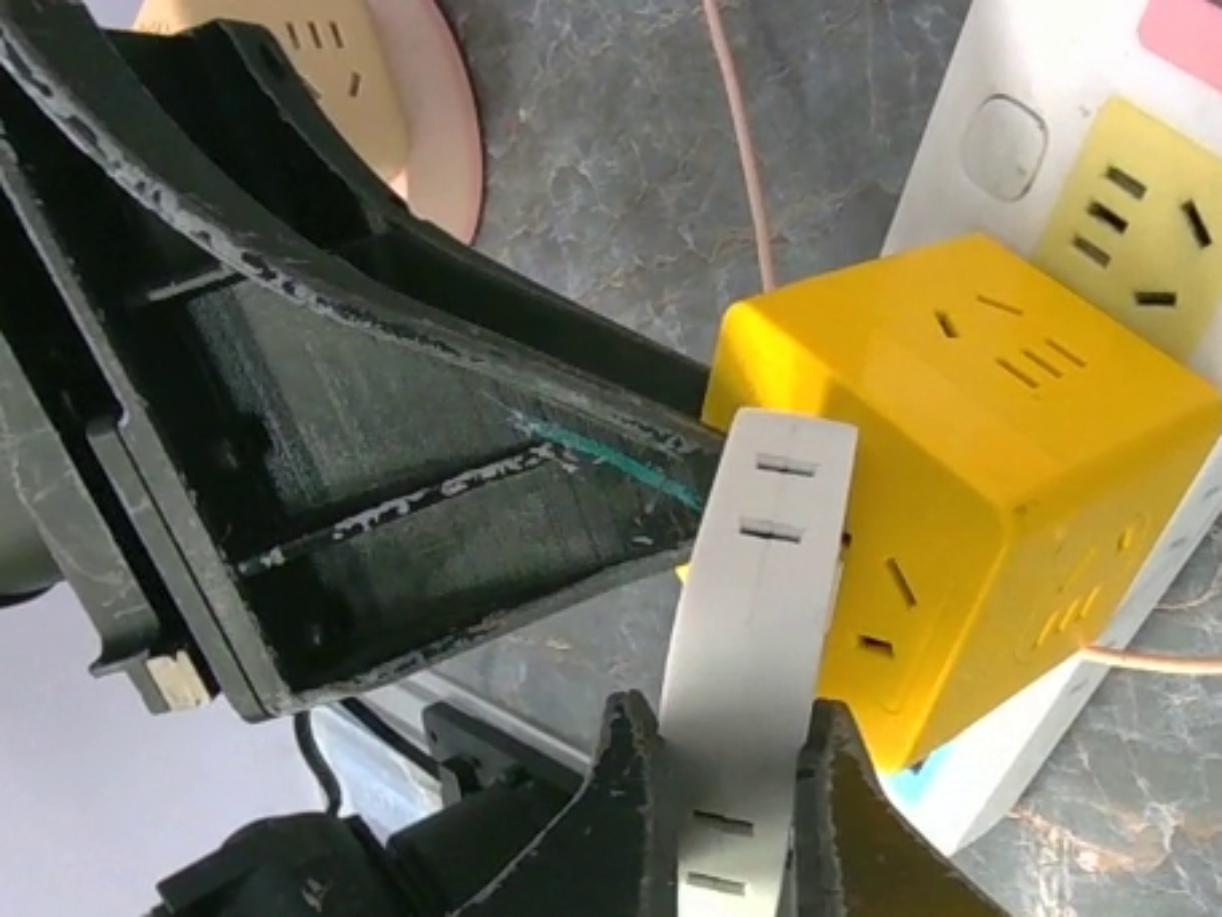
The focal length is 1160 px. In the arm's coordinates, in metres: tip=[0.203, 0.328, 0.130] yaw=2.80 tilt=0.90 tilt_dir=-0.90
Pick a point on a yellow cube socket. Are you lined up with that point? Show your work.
Yellow cube socket: at (1035, 427)
Where the gripper would land if lowered vertically: (903, 644)
Error right in the image ≈ 0.004 m
Error up in the image ≈ 0.029 m
Image right, in the arm's axes = (cos(yaw), sin(yaw)) = (cos(2.80), sin(2.80)) = (-0.942, 0.335)
Image up, in the arm's axes = (-sin(yaw), cos(yaw)) = (-0.335, -0.942)
Move = error right × image right + error up × image up = 0.004 × (-0.942, 0.335) + 0.029 × (-0.335, -0.942) = (-0.013, -0.026) m
Target = tip + move = (0.203, 0.328) + (-0.013, -0.026) = (0.190, 0.302) m
Distance to move = √((-0.013)² + (-0.026)²) = 0.029 m
Lined up (within 0.02 m)? 0.029 ≥ 0.02, so no
